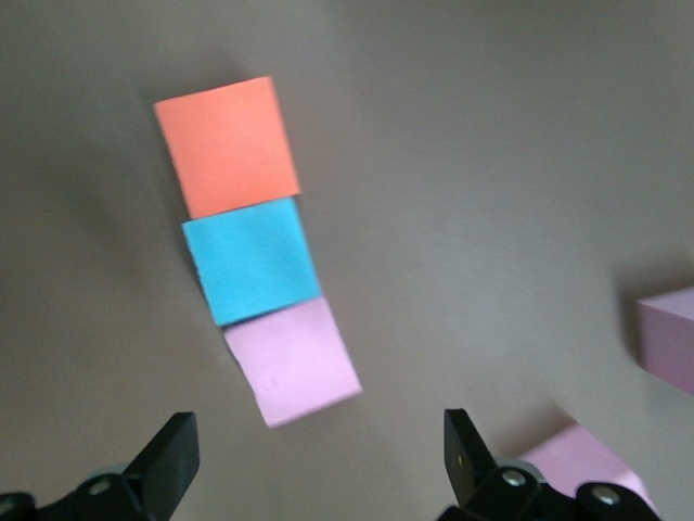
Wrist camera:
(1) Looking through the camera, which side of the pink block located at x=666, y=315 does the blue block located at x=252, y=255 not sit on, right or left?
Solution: Right.
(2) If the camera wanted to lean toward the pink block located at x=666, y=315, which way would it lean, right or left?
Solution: Right.
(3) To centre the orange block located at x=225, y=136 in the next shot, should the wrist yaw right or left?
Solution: Left.
